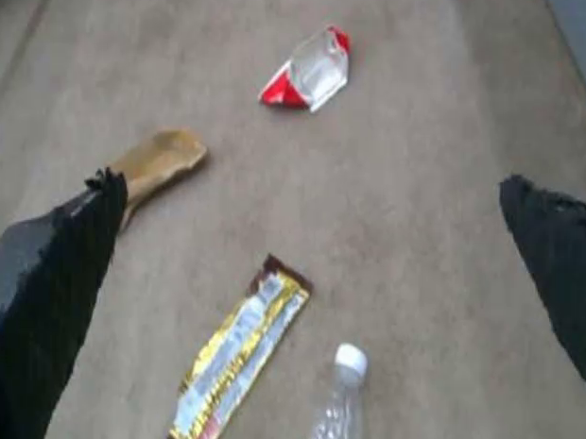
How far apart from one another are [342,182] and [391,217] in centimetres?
8.1

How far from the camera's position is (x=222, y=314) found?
1.910 ft

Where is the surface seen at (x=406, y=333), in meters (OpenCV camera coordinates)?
(0.124, 0.093, 0.511)

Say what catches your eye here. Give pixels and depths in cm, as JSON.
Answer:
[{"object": "red-white packet", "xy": [307, 72], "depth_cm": 71.3}, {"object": "yellow-black wrapper", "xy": [239, 363], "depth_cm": 53.6}]

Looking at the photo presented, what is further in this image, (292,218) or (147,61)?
(147,61)

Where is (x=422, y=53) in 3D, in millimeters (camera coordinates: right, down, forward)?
(200, -193, 709)

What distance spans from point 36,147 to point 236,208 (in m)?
0.473

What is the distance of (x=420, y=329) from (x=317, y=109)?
31.3 centimetres

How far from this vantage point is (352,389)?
0.478 metres

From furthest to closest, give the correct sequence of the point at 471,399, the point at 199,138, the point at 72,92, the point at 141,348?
the point at 72,92 > the point at 199,138 > the point at 141,348 > the point at 471,399

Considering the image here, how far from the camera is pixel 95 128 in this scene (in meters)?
0.844

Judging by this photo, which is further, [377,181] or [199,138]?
[199,138]

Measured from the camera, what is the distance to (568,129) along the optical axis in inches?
22.77

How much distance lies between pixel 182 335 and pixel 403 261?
11.04 inches

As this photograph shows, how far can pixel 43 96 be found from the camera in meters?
0.949

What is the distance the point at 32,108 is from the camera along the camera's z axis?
939 millimetres

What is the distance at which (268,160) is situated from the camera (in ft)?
2.252

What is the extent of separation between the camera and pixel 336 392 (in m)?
0.464
